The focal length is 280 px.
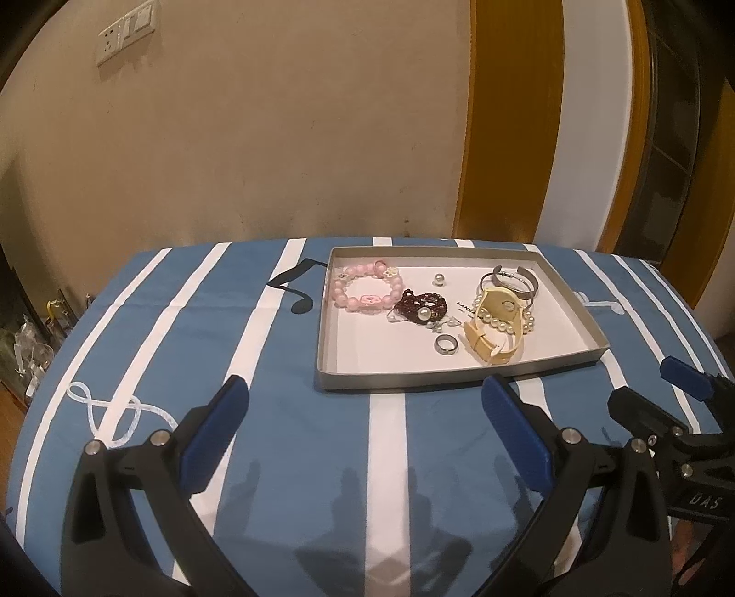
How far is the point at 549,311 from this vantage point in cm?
30.0

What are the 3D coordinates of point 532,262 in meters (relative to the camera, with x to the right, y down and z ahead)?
(0.244, -0.055, 0.362)

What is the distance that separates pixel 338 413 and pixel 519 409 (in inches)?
6.18

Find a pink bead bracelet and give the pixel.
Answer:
[368,287]

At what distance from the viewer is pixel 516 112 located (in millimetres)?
312

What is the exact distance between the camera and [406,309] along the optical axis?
290mm

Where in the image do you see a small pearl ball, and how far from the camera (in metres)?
[440, 278], 0.331 metres

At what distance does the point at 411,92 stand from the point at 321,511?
1.583 ft

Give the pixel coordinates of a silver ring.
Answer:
(445, 344)

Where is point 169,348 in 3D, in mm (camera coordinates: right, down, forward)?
(-214, 52, 249)

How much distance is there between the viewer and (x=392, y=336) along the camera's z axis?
0.888 feet

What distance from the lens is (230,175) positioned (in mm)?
398

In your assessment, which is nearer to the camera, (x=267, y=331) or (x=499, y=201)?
(x=267, y=331)

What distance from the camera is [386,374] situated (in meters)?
0.21

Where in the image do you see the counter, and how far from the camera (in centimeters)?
(321,459), 17.7 centimeters

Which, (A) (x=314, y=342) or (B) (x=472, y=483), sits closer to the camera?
(B) (x=472, y=483)

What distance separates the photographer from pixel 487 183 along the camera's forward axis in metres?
0.40

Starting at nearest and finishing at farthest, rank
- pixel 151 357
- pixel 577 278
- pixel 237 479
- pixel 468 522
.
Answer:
pixel 468 522
pixel 237 479
pixel 151 357
pixel 577 278

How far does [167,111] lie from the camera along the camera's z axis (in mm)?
303

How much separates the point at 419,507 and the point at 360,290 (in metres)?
0.23

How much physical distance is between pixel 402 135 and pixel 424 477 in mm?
421
